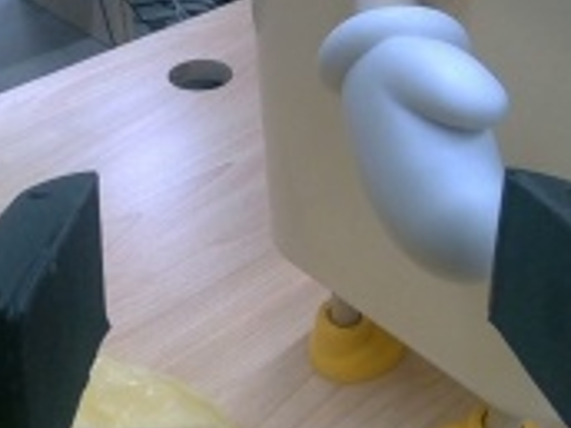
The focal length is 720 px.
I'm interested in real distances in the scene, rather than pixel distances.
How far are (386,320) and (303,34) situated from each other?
10.9 centimetres

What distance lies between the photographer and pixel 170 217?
0.414m

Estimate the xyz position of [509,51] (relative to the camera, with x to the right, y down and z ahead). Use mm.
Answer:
(53, -39, 176)

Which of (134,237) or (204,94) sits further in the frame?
(204,94)

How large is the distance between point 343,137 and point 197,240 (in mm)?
188

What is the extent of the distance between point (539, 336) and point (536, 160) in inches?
4.02

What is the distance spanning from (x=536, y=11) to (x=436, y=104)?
0.134 ft

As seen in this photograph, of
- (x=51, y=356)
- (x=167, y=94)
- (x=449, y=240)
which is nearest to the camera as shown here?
(x=51, y=356)

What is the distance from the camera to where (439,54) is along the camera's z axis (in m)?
0.150

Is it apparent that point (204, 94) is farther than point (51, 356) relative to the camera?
Yes

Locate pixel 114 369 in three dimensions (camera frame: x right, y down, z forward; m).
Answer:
(-0.078, 0.070, 0.324)

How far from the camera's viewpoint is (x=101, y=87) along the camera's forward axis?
52.6cm

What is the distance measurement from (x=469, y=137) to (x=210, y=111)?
370mm

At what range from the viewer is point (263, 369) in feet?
1.093

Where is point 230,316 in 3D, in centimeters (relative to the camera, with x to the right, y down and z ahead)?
(-2.8, 5.0, 35.8)

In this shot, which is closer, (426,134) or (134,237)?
(426,134)

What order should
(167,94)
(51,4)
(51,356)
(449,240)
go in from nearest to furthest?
1. (51,356)
2. (449,240)
3. (167,94)
4. (51,4)

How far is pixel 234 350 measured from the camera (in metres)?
0.341

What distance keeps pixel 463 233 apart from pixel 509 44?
2.37 inches

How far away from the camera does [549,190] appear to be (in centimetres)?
9.5

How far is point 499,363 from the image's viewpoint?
0.233 metres

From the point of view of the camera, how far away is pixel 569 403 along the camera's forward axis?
0.087 metres

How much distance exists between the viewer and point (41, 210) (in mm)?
87
